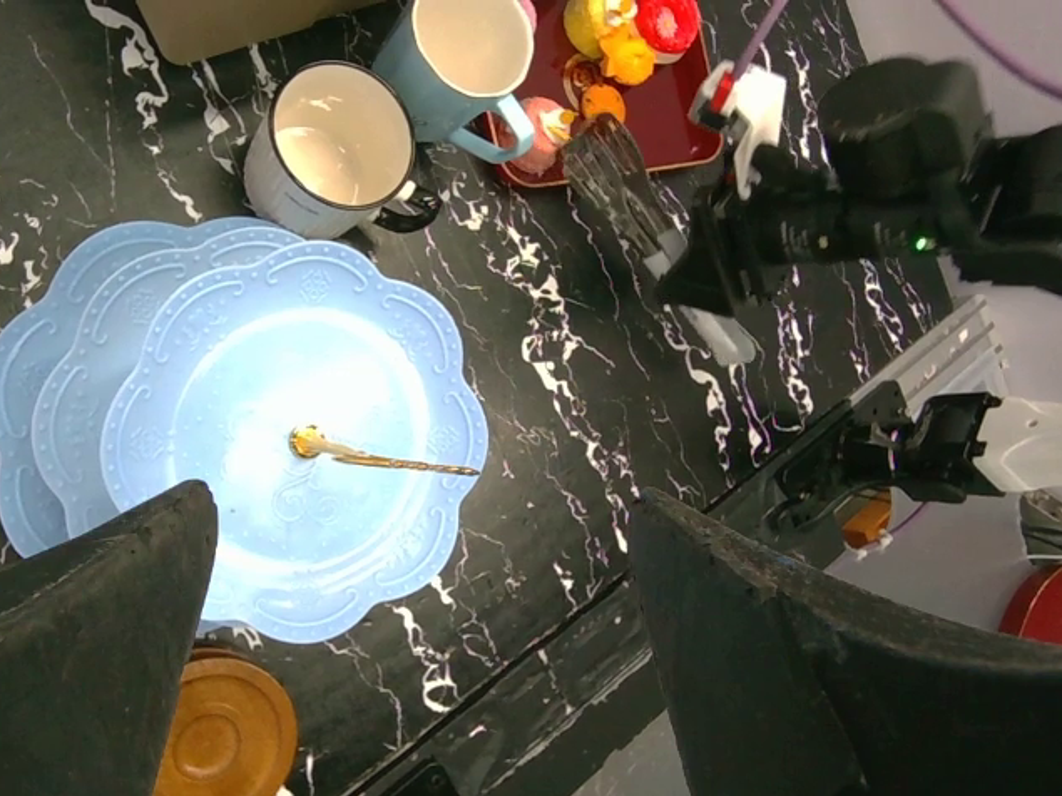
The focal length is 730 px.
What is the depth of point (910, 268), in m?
0.787
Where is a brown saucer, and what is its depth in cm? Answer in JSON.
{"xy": [228, 756], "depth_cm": 44.3}
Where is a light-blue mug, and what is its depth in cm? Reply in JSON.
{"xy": [455, 57], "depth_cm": 43.5}
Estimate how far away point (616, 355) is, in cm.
61.5
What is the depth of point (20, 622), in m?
0.079
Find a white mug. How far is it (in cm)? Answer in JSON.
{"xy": [326, 171], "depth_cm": 41.5}
